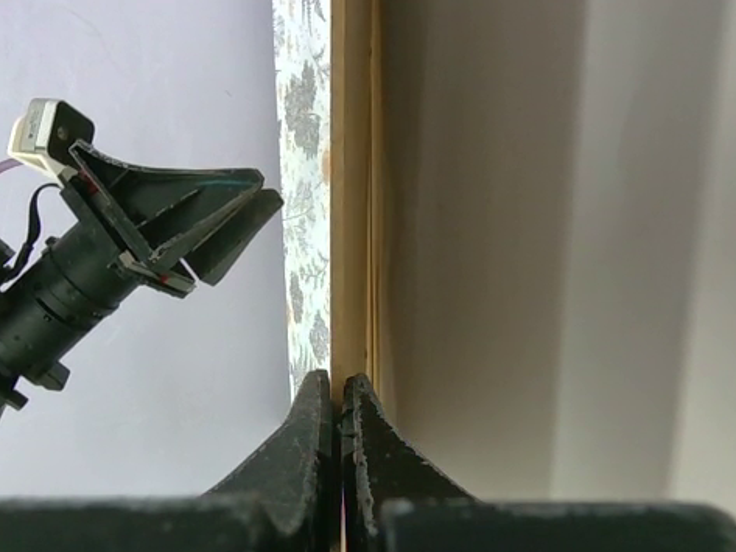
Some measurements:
**Let me know the depth of the point at (x=106, y=188). Tell me briefly.**
That's 37.3 cm.

**What distance separates the point at (x=234, y=143) from the camera? Tell me briefly.**
74.5 cm, roughly.

**Is the camera closer to the point at (x=154, y=262) than to the point at (x=195, y=429)?**
yes

**Depth reading at the point at (x=285, y=254)? Tell me briefly.**
It's roughly 72.1 cm from the lens.

**Please report the distance between the lens and the point at (x=35, y=470). Tell me briefly.**
72.8 cm or so.

**Distance from the point at (x=195, y=429) to the point at (x=154, y=262)? Tell me briefly.**
Straight line: 49.7 cm.

**The point at (x=291, y=422): less than 6 cm from camera?**
no

**Kindly provide the distance between the point at (x=234, y=143) and the point at (x=285, y=254). Tell me briefly.**
Best guess: 15.1 cm.

